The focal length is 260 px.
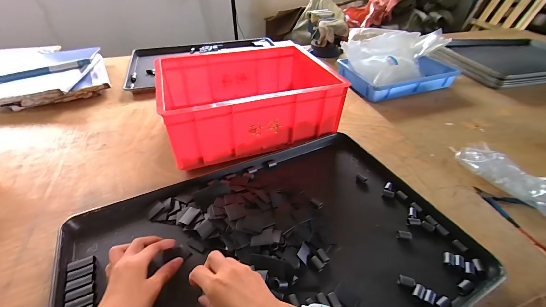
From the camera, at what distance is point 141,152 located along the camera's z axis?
61.5 centimetres

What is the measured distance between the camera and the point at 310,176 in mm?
564

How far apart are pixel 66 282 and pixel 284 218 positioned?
32.8cm

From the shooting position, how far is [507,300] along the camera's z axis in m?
0.374

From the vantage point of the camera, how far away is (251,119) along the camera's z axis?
1.757ft

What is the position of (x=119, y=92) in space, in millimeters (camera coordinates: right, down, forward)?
(-495, -198, 826)

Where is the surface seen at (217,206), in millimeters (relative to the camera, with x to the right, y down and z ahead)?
(-96, 92, 439)

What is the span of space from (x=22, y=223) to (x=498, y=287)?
2.554ft

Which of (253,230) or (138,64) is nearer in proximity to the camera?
(253,230)

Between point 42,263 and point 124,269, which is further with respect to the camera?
point 42,263

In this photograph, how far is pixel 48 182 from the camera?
1.740ft

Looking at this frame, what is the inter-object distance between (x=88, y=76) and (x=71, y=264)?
2.237 ft

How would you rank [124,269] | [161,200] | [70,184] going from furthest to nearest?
[70,184] → [161,200] → [124,269]

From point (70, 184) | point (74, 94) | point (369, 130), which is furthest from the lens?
point (74, 94)

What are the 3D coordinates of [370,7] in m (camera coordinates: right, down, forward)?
(0.940, -1.404, 2.458)

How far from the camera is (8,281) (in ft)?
1.234

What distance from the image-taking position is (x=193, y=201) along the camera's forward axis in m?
0.473

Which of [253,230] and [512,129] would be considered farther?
[512,129]

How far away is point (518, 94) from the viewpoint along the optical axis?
934 mm

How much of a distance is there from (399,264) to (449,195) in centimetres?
23.5

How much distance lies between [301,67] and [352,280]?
23.44 inches

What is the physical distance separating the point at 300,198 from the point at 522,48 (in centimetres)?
141.5

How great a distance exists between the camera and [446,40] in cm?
101.7
